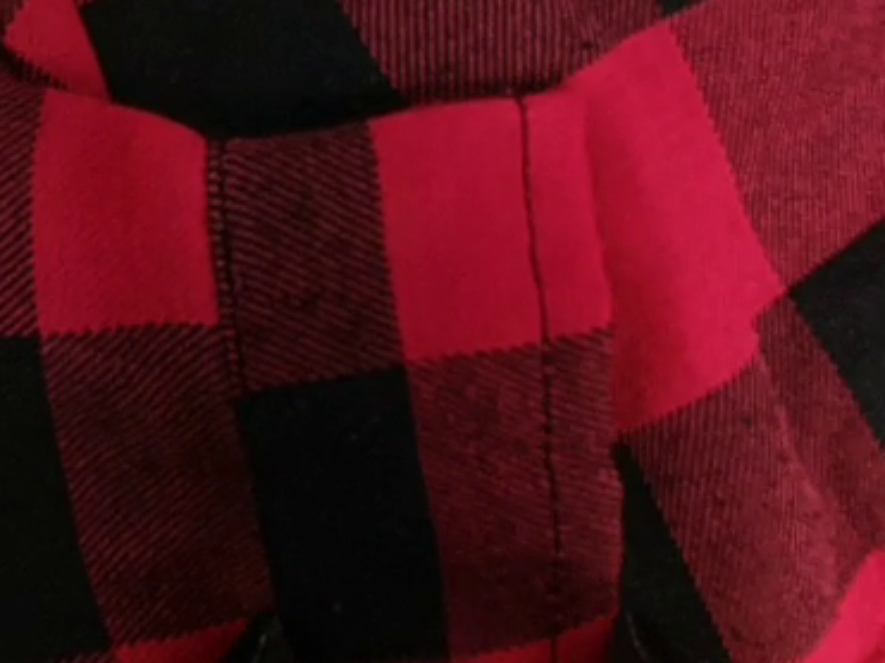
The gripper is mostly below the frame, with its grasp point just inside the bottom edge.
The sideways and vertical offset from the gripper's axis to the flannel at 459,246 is 1 millimetre right and 48 millimetres up.
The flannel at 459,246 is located 51 millimetres from the end effector's fingertips.
